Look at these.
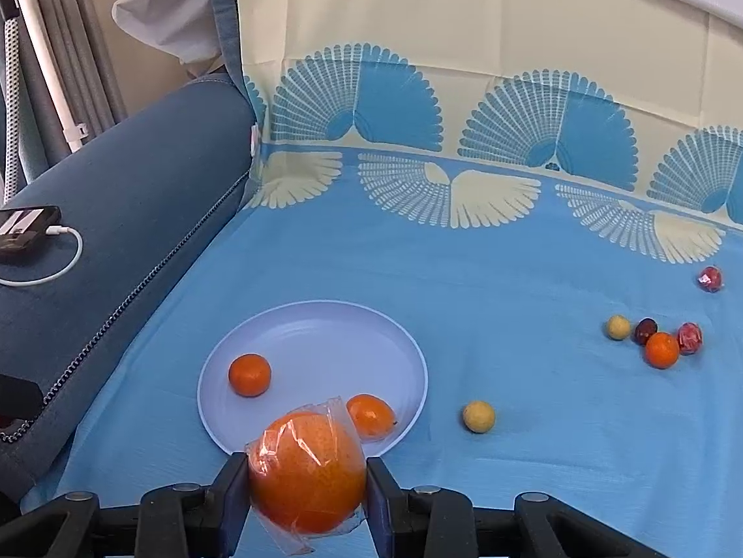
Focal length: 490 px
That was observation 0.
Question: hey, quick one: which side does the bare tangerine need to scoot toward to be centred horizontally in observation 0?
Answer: right

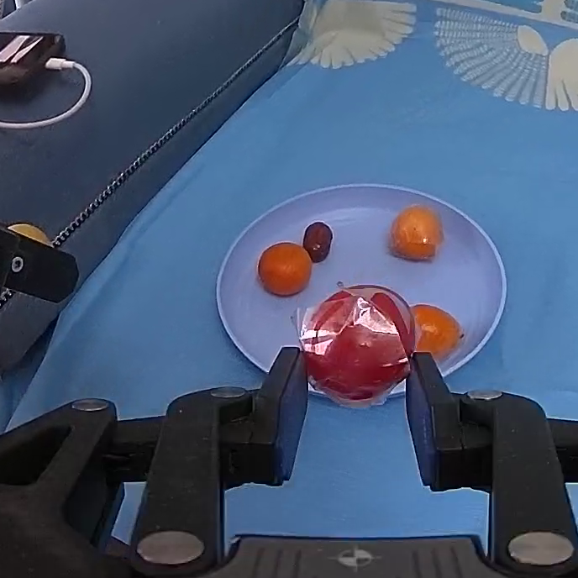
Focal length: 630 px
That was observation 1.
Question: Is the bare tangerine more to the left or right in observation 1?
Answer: right

